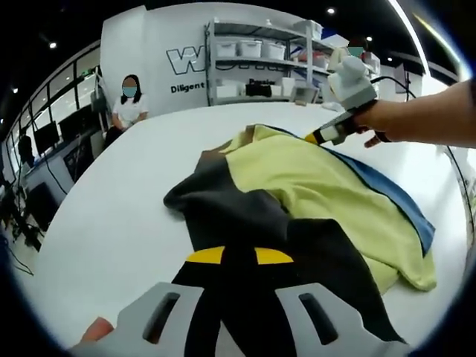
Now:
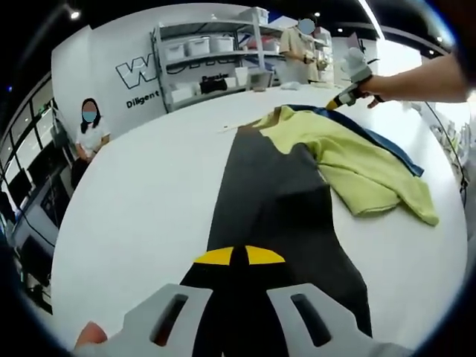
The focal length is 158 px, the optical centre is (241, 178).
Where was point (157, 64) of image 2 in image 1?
[207, 57]
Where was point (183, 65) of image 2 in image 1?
[232, 64]
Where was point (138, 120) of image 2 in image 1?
[179, 107]
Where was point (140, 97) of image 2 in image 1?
[185, 84]
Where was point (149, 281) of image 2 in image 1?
[138, 243]
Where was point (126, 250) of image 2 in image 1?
[130, 213]
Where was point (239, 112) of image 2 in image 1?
[273, 120]
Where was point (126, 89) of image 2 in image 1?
[173, 74]
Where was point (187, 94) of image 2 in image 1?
[231, 93]
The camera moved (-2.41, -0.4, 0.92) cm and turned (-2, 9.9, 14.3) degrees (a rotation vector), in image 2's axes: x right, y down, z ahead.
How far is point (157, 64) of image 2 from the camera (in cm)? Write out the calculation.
Same point in image 1: (207, 57)
Lens distortion: too large to triangulate
Depth by eye ≈ 160.5 cm
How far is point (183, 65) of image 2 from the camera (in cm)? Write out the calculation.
Same point in image 1: (232, 64)
Lens distortion: too large to triangulate
Depth by eye ≈ 188.8 cm
